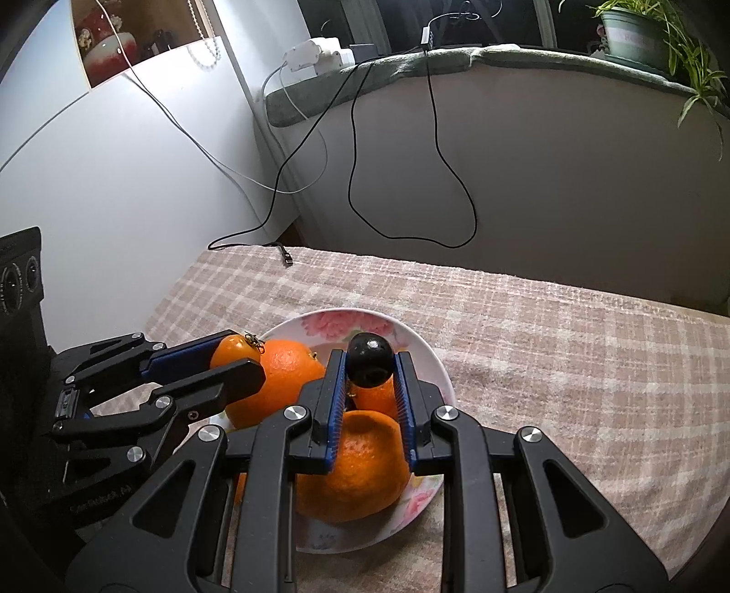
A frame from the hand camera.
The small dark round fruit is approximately 2 centimetres in width.
